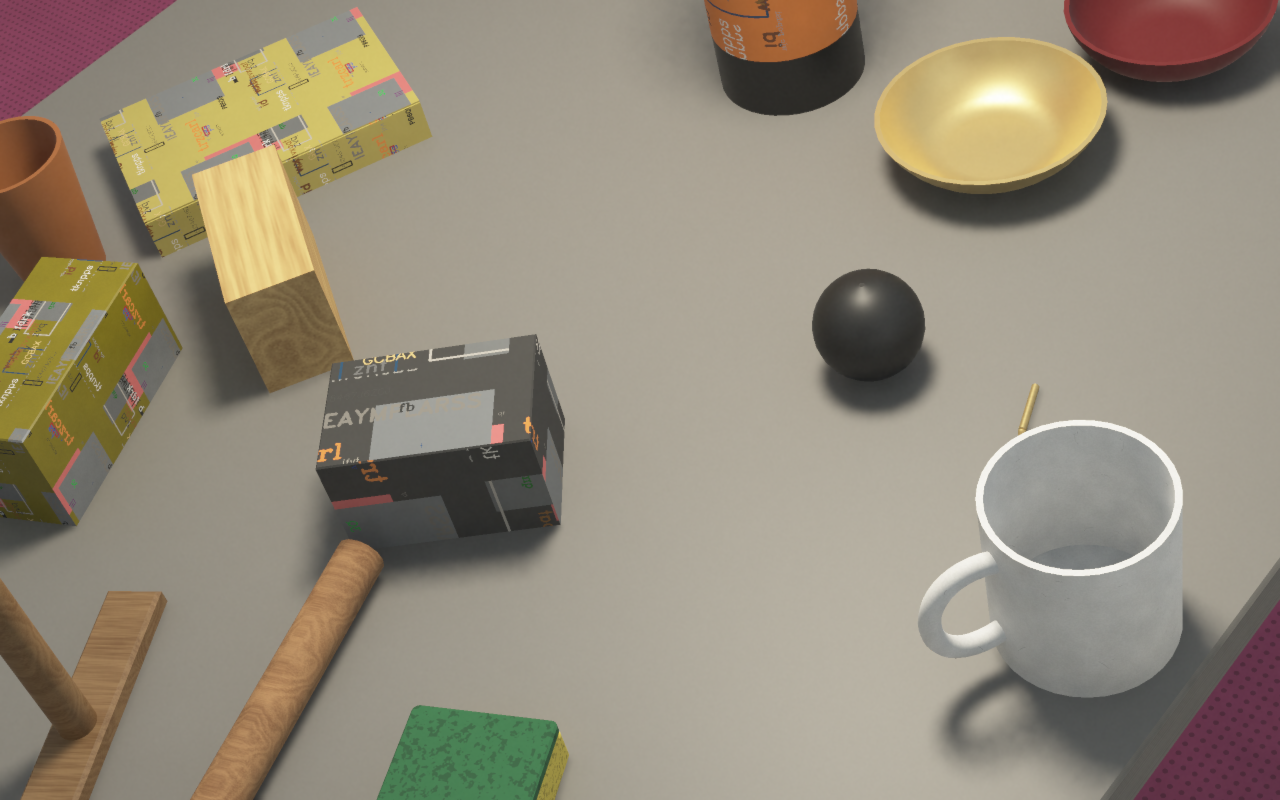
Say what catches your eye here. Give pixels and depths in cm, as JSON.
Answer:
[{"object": "book", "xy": [258, 103], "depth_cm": 121.8}]

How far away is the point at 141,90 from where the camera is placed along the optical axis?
1.306 m

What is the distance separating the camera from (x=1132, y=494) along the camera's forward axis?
0.848 meters

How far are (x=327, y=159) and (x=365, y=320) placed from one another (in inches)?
5.33

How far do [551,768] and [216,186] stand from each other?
16.74 inches

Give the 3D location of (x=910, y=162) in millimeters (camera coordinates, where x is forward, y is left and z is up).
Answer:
(1076, -150, 132)

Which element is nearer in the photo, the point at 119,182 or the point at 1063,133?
the point at 1063,133

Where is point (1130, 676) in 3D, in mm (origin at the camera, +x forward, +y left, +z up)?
(831, -210, -118)

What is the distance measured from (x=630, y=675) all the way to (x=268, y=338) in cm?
29.7

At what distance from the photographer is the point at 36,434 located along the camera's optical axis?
3.267ft

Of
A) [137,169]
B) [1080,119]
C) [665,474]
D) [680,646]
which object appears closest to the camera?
[680,646]

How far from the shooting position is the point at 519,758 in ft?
2.772

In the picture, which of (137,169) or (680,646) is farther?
(137,169)

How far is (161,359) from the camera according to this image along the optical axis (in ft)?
3.596

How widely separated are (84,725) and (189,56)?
0.562m

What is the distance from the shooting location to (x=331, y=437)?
0.948 metres

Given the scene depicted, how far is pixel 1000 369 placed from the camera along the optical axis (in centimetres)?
97.9

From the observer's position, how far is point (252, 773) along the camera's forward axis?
2.880 feet
